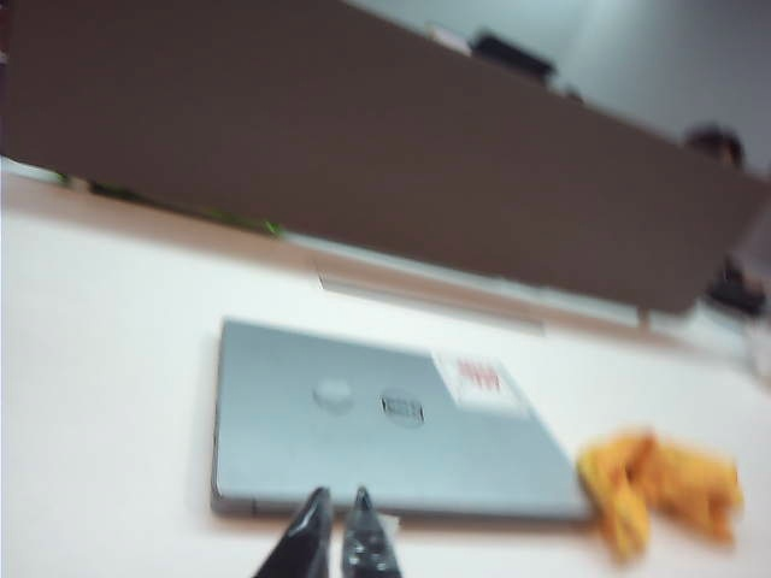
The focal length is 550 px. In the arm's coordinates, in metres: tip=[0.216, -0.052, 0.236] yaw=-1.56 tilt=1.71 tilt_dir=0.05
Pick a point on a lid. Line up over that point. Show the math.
Lid: pixel (387, 422)
Where the gripper would land: below the picture
Error right in the picture: about 0.057 m
Error up in the picture: about 0.322 m
Picture right, in the arm's axes = (cos(yaw), sin(yaw)) = (cos(-1.56), sin(-1.56)) = (0.011, -1.000)
Picture up, in the arm's axes = (-sin(yaw), cos(yaw)) = (1.000, 0.011)
Move = error right * picture right + error up * picture up = 0.057 * (0.011, -1.000) + 0.322 * (1.000, 0.011) = (0.323, -0.053) m
Goal = tip + move = (0.216, -0.052) + (0.323, -0.053) = (0.539, -0.105) m
Length of the move = sqrt(0.323^2 + (-0.053)^2) = 0.327 m
Lined up to begin with (within 0.02 m)? 0.327 >= 0.02, so no
